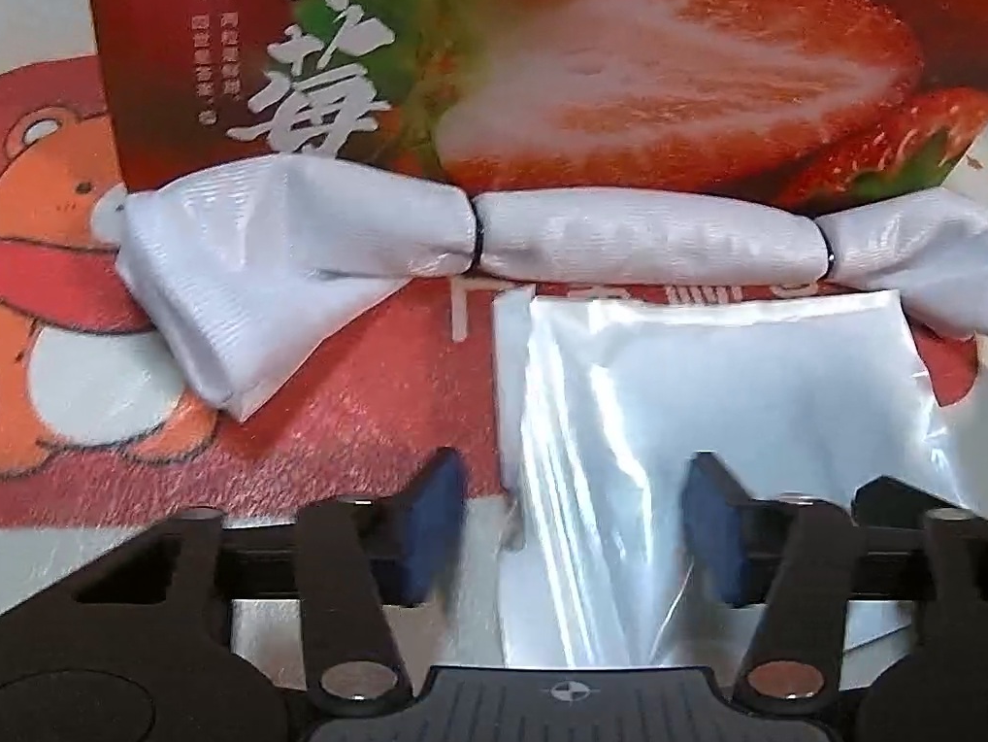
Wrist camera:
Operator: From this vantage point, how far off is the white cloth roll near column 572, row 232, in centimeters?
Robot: Measured from the camera, the white cloth roll near column 572, row 232 is 19.5 cm away.
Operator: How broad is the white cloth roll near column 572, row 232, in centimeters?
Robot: Measured across, the white cloth roll near column 572, row 232 comes to 2.7 cm.
